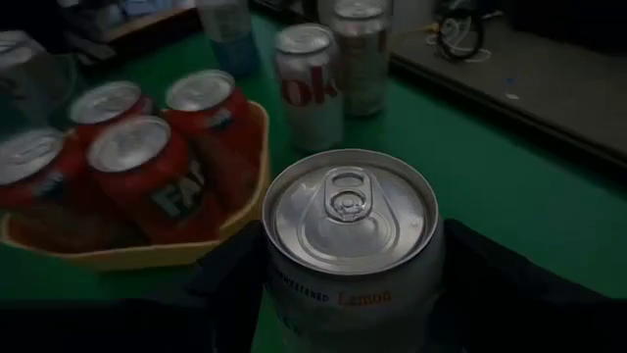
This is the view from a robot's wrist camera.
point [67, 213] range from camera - 9.0 in.
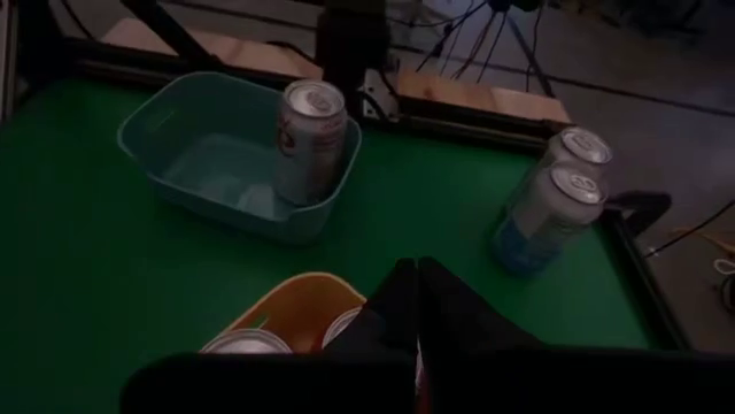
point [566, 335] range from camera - 14.8 in.
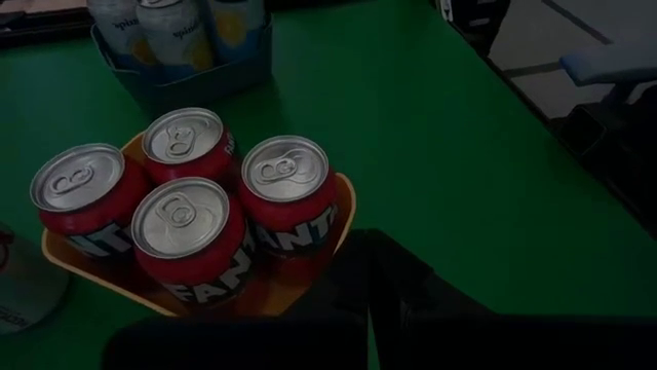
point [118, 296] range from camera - 11.3 in.
